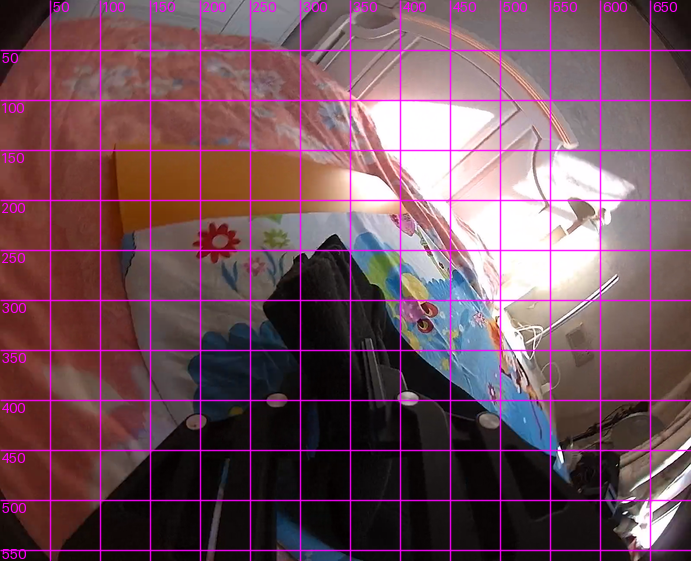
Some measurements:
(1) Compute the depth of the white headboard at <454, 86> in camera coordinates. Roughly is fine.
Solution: I'd estimate 77 cm.
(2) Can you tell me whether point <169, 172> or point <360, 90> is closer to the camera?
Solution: Going with point <169, 172>.
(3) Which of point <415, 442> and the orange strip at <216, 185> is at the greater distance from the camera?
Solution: The orange strip at <216, 185>, it's more distant.
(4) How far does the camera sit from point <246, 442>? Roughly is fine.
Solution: Depth: 6 cm.
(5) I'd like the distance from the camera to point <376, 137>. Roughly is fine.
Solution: The depth is 76 cm.
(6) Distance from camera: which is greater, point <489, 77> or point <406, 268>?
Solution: Point <489, 77> sits farther back.
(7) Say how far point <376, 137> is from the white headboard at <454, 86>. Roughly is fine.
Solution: I get 44 cm.
